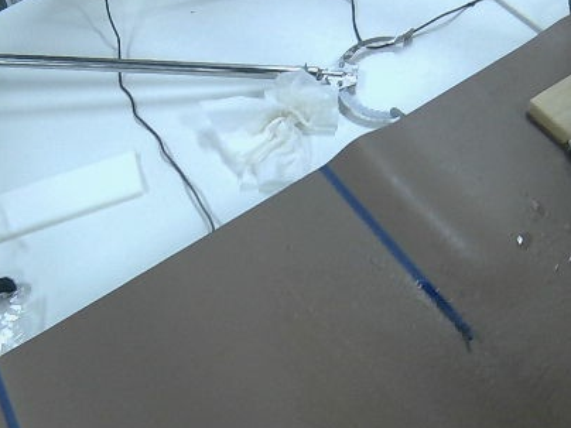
> Range to the spot at <300, 298>?
From the lens, the spot at <300, 298> is about 63.9 centimeters away.
> Range to the spot at <89, 425>?
From the lens, the spot at <89, 425> is about 59.0 centimeters away.
> Range to the spot at <549, 33>?
From the lens, the spot at <549, 33> is about 78.9 centimeters away.
> Range to the spot at <478, 262>?
From the lens, the spot at <478, 262> is about 63.9 centimeters away.
